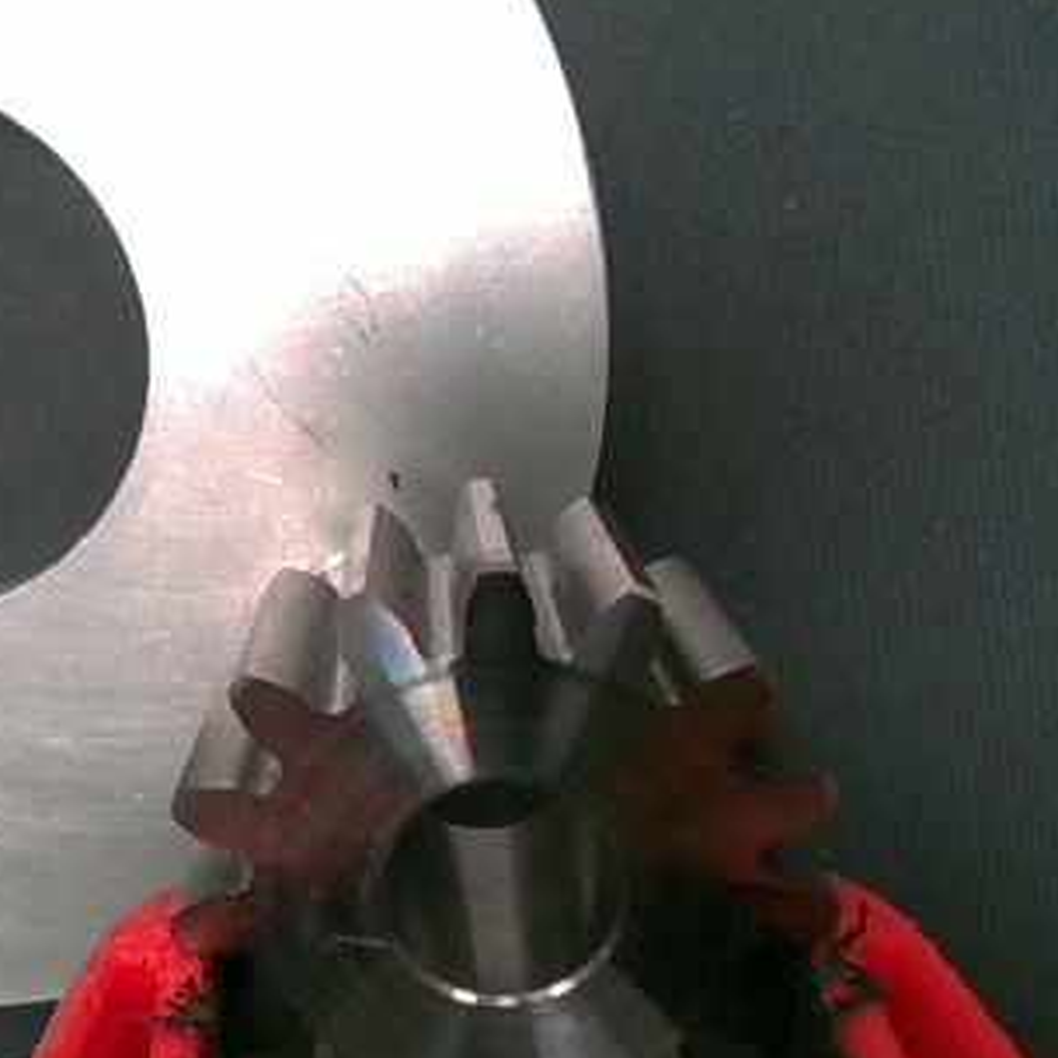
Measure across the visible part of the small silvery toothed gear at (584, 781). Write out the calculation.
Physical size ≈ 3.4 cm
Edges: (272, 972), (762, 673)
Size in pixels = √((762 - 272)² + (972 - 673)²) = 574 px
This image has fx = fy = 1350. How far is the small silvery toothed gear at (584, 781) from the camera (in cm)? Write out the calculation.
Depth = focal length · physical size / size in pixels = 1350 · 3.4 / 574 = 8.0 cm
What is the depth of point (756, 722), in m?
0.079
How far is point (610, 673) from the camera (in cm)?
7.7
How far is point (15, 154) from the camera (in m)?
0.127
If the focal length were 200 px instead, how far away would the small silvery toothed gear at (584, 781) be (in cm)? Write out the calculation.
Depth = focal length · physical size / size in pixels = 200 · 3.4 / 574 = 1.2 cm
